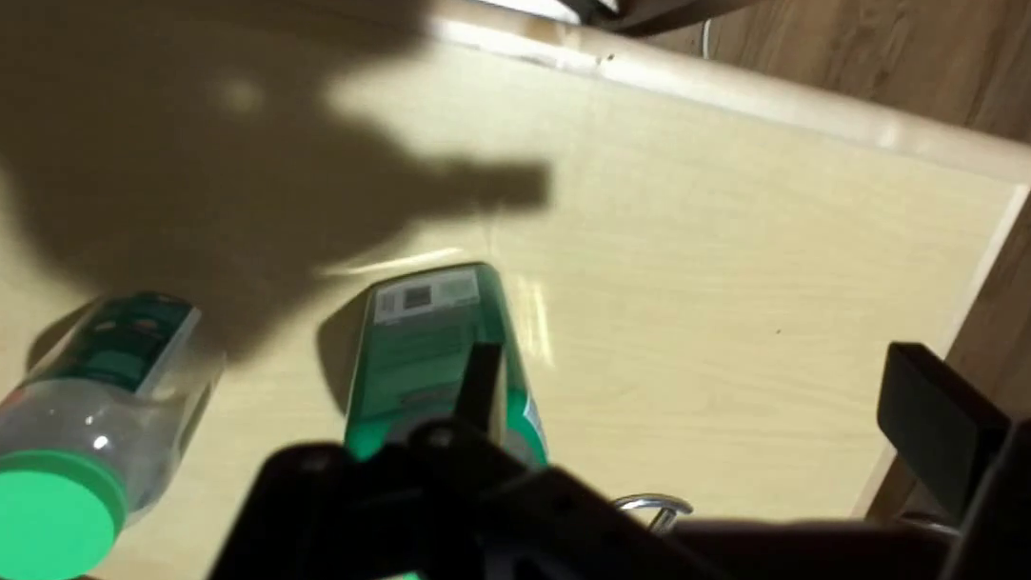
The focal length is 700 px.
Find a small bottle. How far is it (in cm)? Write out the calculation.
Location: (102, 420)
Endpoints: (22, 381), (157, 500)
Size in the image = √((157 − 22)² + (500 − 381)²) = 180 px
Physical size ≈ 7.8 cm
Distance from the camera = focal length × physical size / size in the image = 700 × 7.8 / 180 = 30.3 cm
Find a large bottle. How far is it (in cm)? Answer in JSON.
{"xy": [423, 334], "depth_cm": 36.1}
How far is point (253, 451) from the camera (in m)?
0.471
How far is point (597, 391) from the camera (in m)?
0.503
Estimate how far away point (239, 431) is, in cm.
46.3
